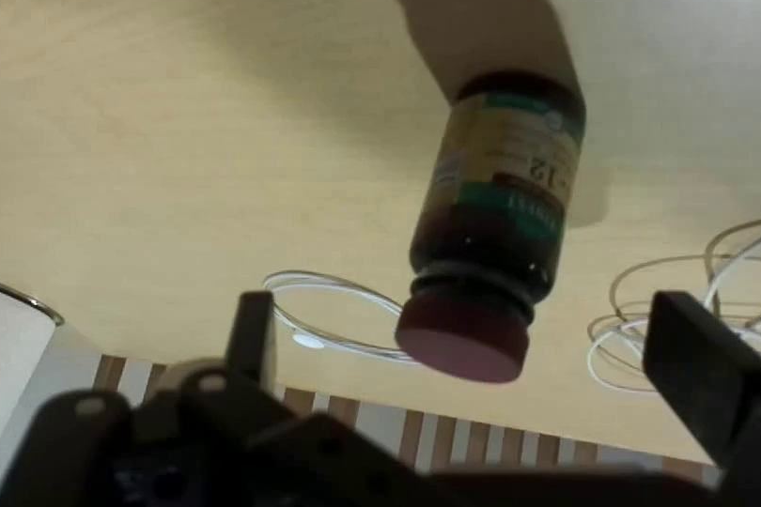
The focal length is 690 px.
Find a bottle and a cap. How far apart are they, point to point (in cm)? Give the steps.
Bottle: at (492, 220), depth ≈ 20.8 cm
Cap: at (463, 335), depth ≈ 20.0 cm
Gap across the image ≈ 3.5 cm
Depth gap = 20.8 - 20.0 = 0.8 cm
Total distance = sqrt(gap across the image^2 + depth gap^2) = sqrt(3.5^2 + 0.8^2) = 3.6 cm
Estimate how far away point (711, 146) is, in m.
0.244
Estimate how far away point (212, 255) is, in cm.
48.7
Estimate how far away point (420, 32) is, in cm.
23.5
